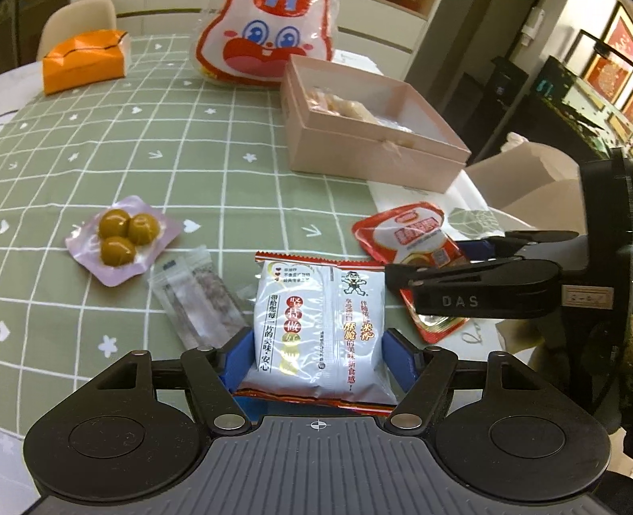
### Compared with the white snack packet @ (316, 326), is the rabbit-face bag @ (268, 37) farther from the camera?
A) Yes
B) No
A

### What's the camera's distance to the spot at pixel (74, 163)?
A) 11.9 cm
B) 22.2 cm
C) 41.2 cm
B

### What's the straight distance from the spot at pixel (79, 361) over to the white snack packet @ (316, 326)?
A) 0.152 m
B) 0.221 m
A

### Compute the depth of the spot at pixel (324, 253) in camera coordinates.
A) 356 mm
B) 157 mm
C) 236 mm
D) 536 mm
C

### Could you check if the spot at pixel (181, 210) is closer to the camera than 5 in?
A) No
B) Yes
A

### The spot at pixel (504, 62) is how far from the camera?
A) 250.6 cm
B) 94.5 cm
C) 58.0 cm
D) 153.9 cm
D

